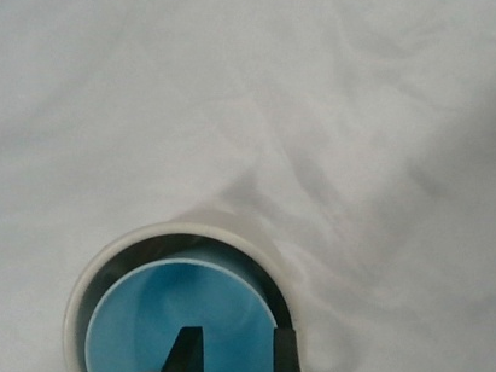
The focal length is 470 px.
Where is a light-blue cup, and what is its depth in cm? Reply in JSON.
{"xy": [169, 278], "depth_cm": 22.9}
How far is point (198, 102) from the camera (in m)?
0.265
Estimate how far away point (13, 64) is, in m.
0.263
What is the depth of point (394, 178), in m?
0.267
